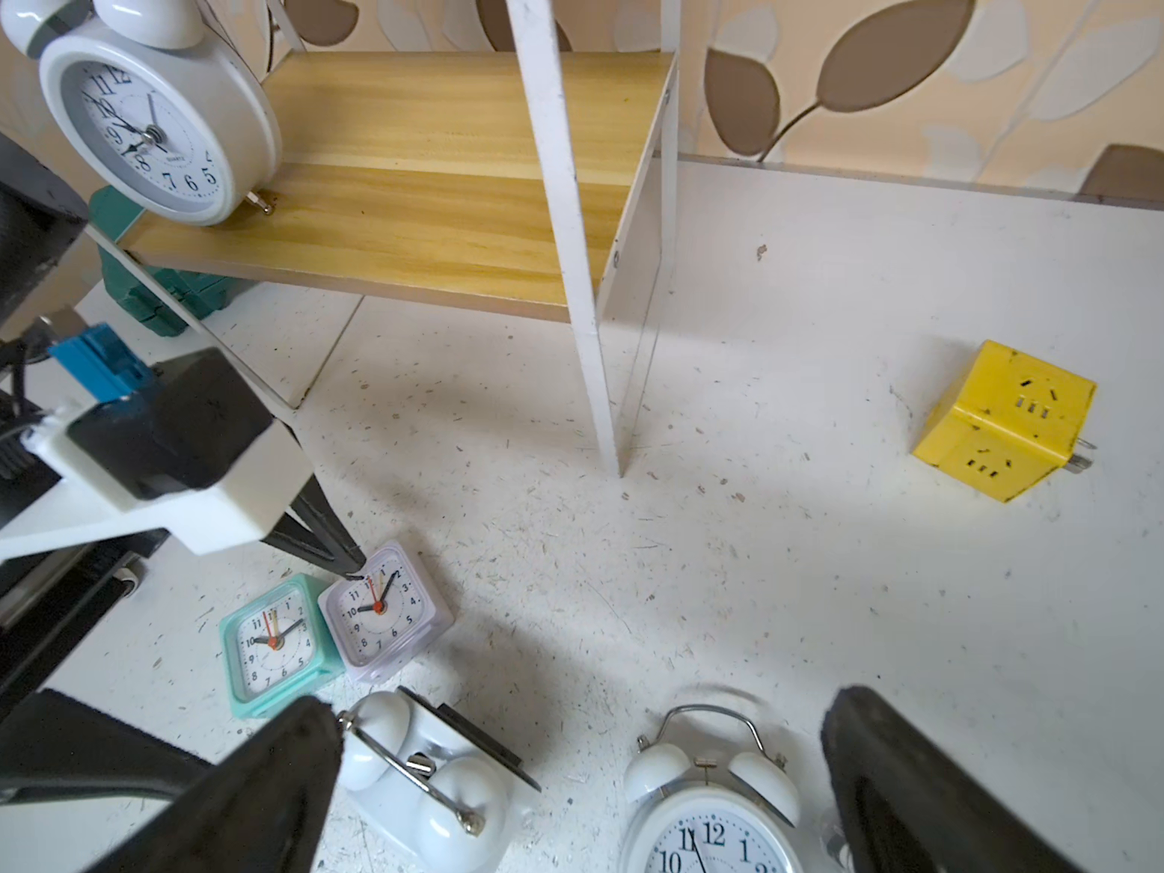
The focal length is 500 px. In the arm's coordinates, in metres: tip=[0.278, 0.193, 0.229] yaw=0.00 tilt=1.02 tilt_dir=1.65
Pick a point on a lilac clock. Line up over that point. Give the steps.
Lilac clock: at (385, 612)
Spot straight below the gripper: (628, 757)
Error right in the image: about -0.148 m
Error up in the image: about 0.073 m
Image right, in the arm's axes = (cos(yaw), sin(yaw)) = (cos(0.00), sin(0.00)) = (1.000, 0.000)
Image up, in the arm's axes = (-sin(yaw), cos(yaw)) = (0.000, 1.000)
Move = error right * image right + error up * image up = -0.148 * (1.000, 0.000) + 0.073 * (0.000, 1.000) = (-0.148, 0.073) m
Target = tip + move = (0.278, 0.193) + (-0.148, 0.073) = (0.130, 0.266) m
Length of the move = sqrt((-0.148)^2 + 0.073^2) = 0.165 m
Lined up before moving (within 0.02 m)? 0.165 >= 0.02, so no
